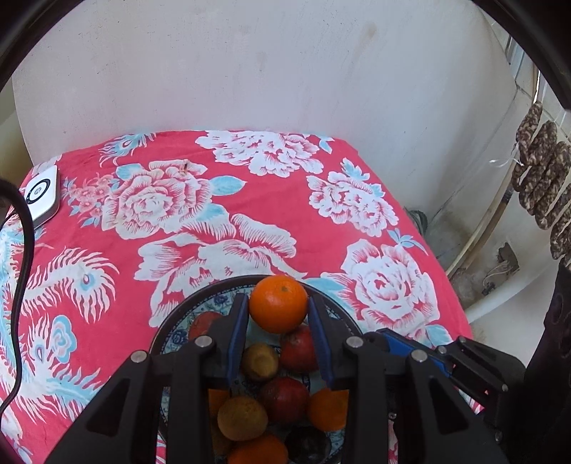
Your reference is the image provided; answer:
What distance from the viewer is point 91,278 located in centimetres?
12.6

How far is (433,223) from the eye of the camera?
0.854m

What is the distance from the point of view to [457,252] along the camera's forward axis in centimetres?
68.1

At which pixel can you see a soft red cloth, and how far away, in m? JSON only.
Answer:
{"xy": [250, 214], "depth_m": 0.202}

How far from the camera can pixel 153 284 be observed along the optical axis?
14.2cm

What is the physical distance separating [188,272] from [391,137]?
1.529 ft

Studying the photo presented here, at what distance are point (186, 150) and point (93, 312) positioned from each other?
0.209m

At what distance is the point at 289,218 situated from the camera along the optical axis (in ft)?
0.692

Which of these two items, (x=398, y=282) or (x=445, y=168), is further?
(x=445, y=168)

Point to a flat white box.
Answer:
(43, 196)

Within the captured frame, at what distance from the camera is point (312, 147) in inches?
12.40

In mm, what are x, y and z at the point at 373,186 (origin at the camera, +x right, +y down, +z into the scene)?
(144, -85, 293)

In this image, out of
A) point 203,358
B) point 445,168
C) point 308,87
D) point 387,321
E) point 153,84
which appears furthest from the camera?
point 445,168

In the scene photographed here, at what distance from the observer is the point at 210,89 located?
8.88 inches

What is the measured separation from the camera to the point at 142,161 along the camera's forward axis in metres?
0.210

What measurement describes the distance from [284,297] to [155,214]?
0.464 feet

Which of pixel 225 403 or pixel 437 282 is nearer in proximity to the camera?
pixel 225 403

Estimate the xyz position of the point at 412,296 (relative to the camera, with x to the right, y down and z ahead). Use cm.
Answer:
(14.1, 5.4, 19.0)

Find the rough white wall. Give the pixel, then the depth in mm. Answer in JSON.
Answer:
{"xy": [268, 71], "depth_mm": 227}

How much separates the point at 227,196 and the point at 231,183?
0.065ft
